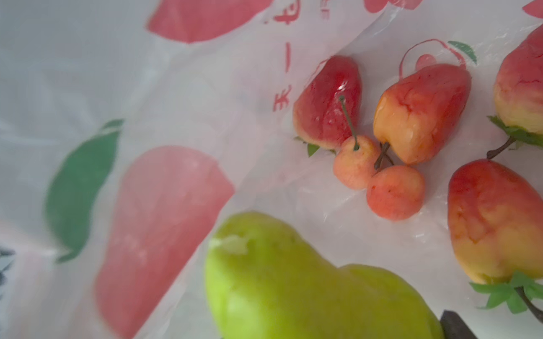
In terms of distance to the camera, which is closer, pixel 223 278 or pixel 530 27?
pixel 223 278

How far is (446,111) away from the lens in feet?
0.528

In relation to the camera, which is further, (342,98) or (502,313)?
(342,98)

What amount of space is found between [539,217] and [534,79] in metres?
0.068

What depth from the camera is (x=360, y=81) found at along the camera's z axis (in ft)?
0.712

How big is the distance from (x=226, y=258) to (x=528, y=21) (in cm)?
23.2

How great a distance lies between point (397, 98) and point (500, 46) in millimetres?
85

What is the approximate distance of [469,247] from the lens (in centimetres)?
12.8

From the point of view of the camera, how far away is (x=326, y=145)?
0.225 meters

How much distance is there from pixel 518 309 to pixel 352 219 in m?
0.121

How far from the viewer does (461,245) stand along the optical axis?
132 mm

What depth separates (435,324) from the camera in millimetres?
72

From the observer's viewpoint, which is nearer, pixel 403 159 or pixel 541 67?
pixel 541 67

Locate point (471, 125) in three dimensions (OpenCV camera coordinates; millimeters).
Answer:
(141, -30, 175)

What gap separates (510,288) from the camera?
0.404 feet

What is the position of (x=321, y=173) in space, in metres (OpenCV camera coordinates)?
(0.048, 0.003, 0.257)

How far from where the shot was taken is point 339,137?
215 millimetres

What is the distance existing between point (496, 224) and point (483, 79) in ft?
0.355

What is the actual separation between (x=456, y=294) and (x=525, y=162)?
91mm

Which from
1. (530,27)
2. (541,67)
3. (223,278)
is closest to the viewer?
(223,278)

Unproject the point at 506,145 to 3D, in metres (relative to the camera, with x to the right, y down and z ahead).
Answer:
(0.144, -0.014, 0.148)

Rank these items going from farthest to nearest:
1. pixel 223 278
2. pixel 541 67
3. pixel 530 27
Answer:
pixel 530 27 → pixel 541 67 → pixel 223 278

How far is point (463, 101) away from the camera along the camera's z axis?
0.544 ft
